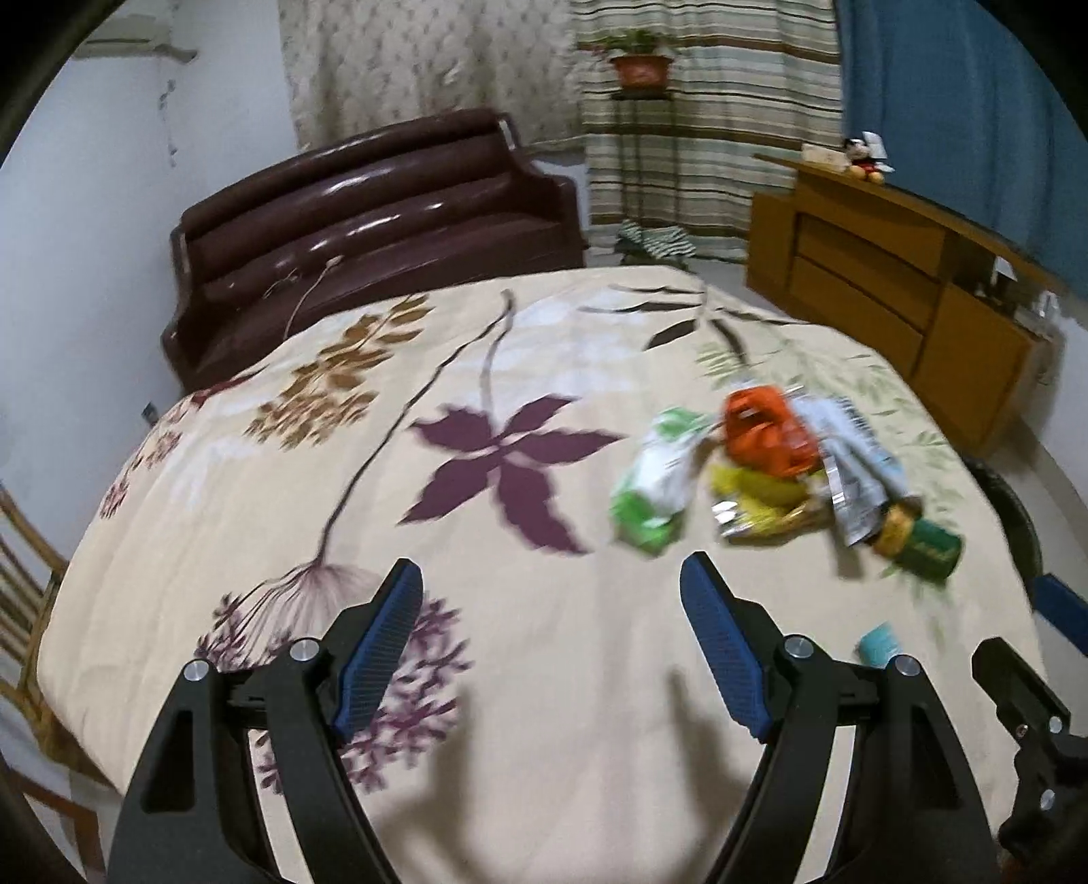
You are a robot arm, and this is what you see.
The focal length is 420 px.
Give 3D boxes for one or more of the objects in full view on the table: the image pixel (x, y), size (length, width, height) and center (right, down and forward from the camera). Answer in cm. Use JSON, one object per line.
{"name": "green white snack package", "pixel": [648, 503], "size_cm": [7.9, 3.2, 2.4], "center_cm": [6.0, 1.7, 20.0]}
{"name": "yellow snack package", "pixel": [752, 504], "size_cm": [6.5, 3.2, 1.8], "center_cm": [10.7, 3.4, 17.8]}

